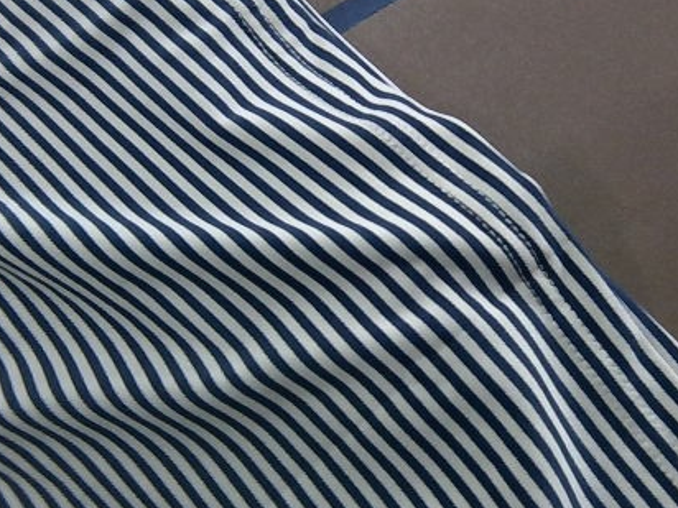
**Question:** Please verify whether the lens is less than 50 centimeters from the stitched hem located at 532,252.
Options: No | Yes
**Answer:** Yes

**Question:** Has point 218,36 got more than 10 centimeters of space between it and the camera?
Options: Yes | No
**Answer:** Yes

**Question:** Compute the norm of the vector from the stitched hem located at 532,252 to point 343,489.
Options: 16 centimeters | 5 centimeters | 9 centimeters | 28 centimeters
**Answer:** 9 centimeters

